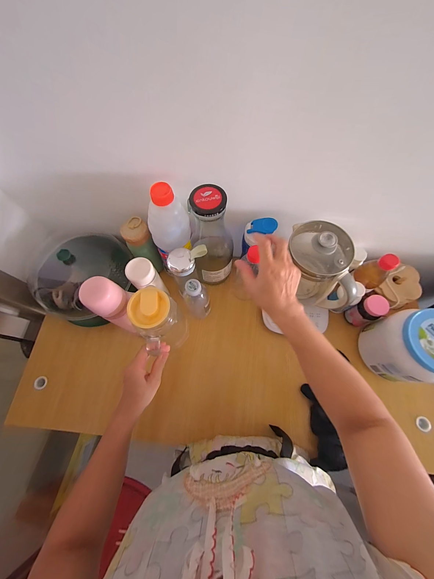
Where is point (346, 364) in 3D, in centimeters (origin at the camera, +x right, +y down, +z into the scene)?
(19.1, 11.0, 33.2)

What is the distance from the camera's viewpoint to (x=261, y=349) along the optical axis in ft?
1.88

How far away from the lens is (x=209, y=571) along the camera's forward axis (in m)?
0.19

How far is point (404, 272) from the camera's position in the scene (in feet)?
1.88

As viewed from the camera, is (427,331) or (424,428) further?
(424,428)

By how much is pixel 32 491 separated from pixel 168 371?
110.4 cm

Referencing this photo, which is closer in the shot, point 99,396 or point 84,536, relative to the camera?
point 84,536

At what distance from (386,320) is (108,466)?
1.981ft

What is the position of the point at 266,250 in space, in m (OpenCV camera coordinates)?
(0.077, -0.061, 0.347)

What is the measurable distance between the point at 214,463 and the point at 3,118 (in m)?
0.77

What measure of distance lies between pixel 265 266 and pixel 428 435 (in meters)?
0.56

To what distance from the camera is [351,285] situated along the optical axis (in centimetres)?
44.4

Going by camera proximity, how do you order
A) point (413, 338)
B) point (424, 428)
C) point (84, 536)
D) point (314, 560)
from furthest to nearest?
point (424, 428), point (413, 338), point (84, 536), point (314, 560)

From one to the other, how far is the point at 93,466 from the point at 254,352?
38.2cm

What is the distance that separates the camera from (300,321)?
34.2cm

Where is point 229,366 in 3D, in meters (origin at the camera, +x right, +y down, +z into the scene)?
(0.031, 0.193, 0.566)

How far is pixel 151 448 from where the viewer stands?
740 millimetres

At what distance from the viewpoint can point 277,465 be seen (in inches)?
11.18

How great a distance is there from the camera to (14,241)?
1.729 ft

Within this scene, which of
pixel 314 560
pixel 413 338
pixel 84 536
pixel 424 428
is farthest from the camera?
pixel 424 428

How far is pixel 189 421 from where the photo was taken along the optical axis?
0.53 metres

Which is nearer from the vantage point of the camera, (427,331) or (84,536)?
(84,536)

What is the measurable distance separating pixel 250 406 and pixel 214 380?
0.10 m
